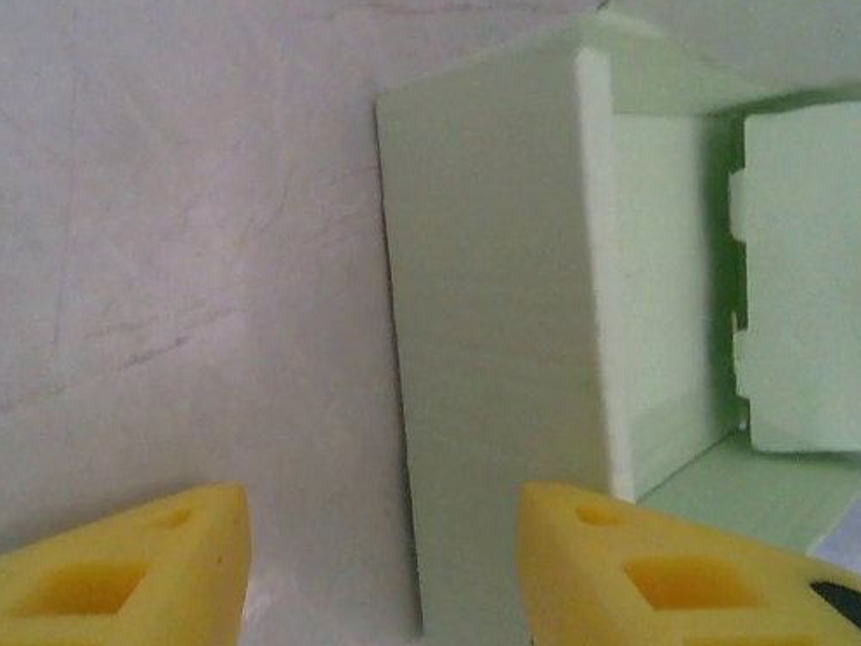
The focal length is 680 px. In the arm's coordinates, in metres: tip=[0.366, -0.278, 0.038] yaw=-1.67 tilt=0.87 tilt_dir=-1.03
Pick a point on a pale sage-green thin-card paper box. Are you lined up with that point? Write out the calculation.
Pale sage-green thin-card paper box: pixel (641, 219)
Spot straight below the gripper: (301, 488)
Error right in the image ≈ 0.105 m
Error up in the image ≈ 0.047 m
Image right, in the arm's axes = (cos(yaw), sin(yaw)) = (cos(-1.67), sin(-1.67)) = (-0.099, -0.995)
Image up, in the arm's axes = (-sin(yaw), cos(yaw)) = (0.995, -0.099)
Move = error right * image right + error up * image up = 0.105 * (-0.099, -0.995) + 0.047 * (0.995, -0.099) = (0.036, -0.109) m
Target = tip + move = (0.366, -0.278) + (0.036, -0.109) = (0.402, -0.387) m
Distance to move = sqrt(0.036^2 + (-0.109)^2) = 0.115 m
Lined up (within 0.02 m)? 0.115 >= 0.02, so no
